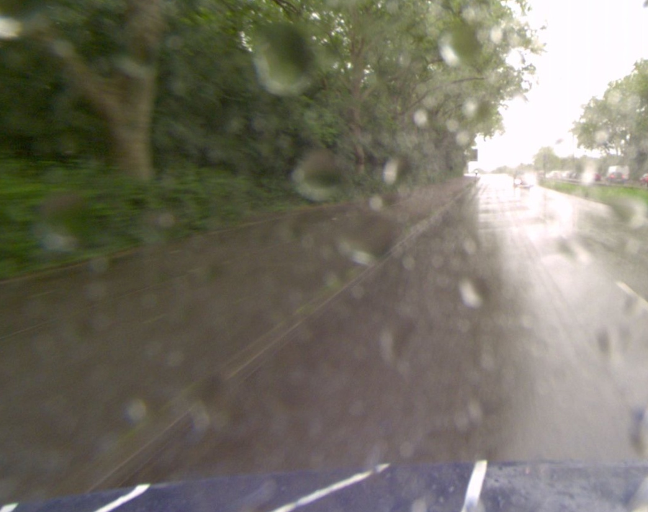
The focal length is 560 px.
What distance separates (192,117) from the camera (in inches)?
708

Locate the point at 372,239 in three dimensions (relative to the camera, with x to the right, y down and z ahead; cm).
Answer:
(124, -40, 1347)

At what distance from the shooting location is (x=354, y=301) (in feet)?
25.7

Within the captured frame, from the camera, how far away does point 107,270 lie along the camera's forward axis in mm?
10287

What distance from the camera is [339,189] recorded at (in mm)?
26987

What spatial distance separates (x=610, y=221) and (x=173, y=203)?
477 inches

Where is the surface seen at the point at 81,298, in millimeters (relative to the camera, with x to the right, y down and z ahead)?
(-2760, 444, 8142)

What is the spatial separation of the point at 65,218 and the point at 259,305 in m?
3.80

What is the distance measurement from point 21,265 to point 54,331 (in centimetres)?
251

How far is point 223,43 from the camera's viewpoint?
1690cm

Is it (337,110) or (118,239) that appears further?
(337,110)

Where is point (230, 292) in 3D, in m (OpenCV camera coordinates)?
(-1.08, 0.44, 8.17)

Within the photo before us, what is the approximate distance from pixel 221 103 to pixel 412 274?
12.0 metres

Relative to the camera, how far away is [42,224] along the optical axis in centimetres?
948

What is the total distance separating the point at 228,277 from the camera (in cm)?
917

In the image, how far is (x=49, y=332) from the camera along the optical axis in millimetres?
6679

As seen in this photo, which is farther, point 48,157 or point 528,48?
point 528,48

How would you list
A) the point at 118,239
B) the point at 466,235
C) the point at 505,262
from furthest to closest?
the point at 466,235 → the point at 118,239 → the point at 505,262

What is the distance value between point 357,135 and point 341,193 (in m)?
3.70

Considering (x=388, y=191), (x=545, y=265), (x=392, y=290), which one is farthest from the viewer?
(x=388, y=191)

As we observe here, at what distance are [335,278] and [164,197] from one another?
495cm

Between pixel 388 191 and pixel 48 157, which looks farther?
pixel 388 191

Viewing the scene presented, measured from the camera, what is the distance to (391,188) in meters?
34.7
